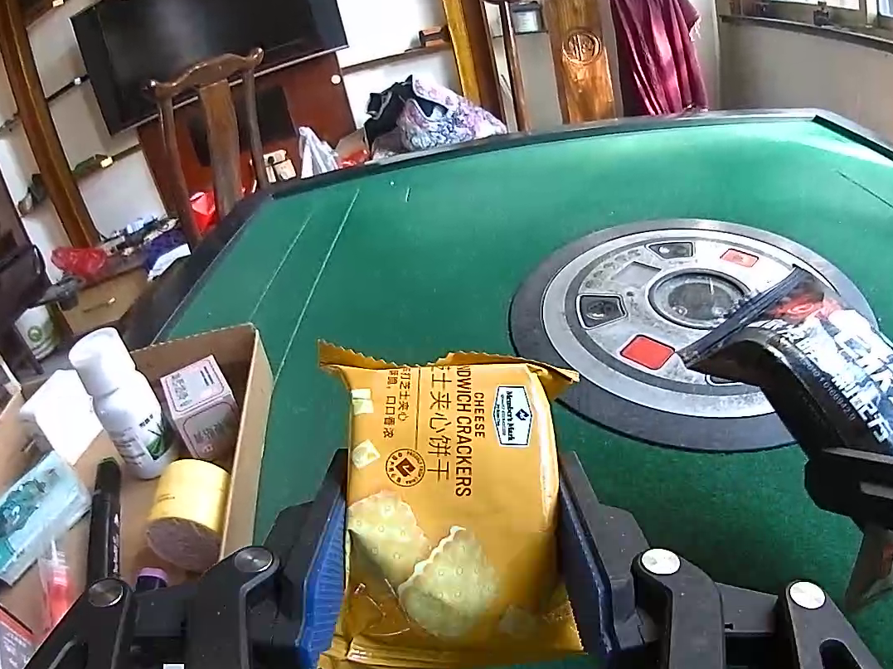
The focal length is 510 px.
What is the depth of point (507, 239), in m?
0.395
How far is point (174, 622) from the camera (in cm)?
6.5
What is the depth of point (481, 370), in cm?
11.8
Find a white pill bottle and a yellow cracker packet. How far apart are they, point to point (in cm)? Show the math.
White pill bottle: pixel (125, 403), depth: about 21.2 cm
Yellow cracker packet: pixel (452, 489), depth: about 10.3 cm
Difference in the image plane: about 16.0 cm
Depth difference = 21.2 - 10.3 = 10.9 cm
Distance = sqrt(difference in the image plane^2 + depth difference^2) = sqrt(16.0^2 + 10.9^2) = 19.4 cm
